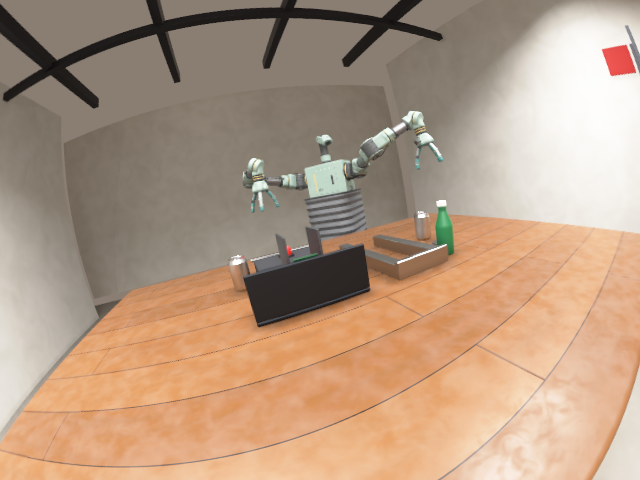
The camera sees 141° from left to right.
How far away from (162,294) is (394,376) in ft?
3.247

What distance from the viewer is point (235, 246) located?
521.0 centimetres

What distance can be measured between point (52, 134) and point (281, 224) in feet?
15.716

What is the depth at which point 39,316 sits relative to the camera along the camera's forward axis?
1639mm

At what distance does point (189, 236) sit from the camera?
485.6 cm

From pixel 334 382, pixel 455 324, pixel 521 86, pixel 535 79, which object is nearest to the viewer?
pixel 334 382

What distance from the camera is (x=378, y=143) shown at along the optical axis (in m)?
1.189

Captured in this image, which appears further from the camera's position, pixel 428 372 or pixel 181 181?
pixel 181 181

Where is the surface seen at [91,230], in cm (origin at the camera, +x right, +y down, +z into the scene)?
(-486.5, -20.2, 404.1)

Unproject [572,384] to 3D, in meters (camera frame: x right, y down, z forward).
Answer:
(0.331, 0.189, 0.186)

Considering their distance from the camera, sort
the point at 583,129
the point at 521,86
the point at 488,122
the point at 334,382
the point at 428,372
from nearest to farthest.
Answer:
the point at 428,372 → the point at 334,382 → the point at 583,129 → the point at 521,86 → the point at 488,122

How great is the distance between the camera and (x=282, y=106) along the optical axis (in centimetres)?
515.6

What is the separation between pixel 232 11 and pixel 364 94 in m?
4.566

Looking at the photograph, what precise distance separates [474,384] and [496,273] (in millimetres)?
407

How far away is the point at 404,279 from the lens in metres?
0.688

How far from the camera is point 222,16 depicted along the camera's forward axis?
6.067ft

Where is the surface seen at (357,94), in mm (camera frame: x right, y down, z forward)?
(926, -3593, 5702)

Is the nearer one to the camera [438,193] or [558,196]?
[558,196]

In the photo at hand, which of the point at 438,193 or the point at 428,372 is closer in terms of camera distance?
the point at 428,372

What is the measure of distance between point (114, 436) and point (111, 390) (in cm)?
15.0

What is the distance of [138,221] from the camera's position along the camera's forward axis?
4.434 meters

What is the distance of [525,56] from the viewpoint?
71.53 inches

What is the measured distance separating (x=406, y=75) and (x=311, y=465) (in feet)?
16.602
